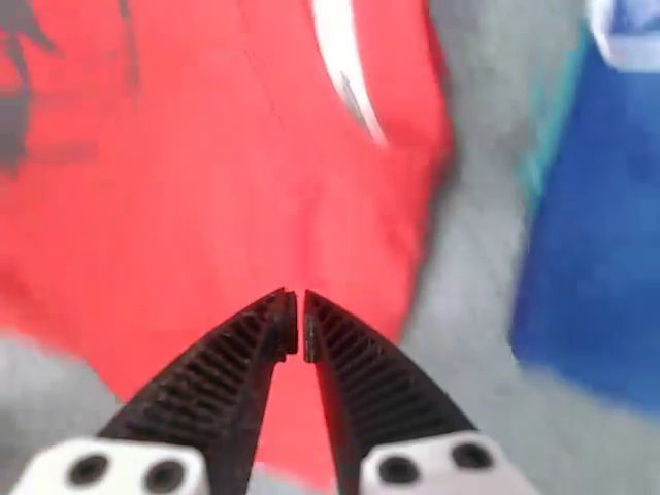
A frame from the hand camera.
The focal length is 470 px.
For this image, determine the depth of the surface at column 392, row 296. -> 8 inches.
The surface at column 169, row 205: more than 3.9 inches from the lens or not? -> Yes.
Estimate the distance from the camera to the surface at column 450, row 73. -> 7 inches.
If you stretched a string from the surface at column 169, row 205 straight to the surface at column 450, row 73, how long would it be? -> 5 inches.
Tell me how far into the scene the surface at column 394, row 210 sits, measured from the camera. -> 7 inches.
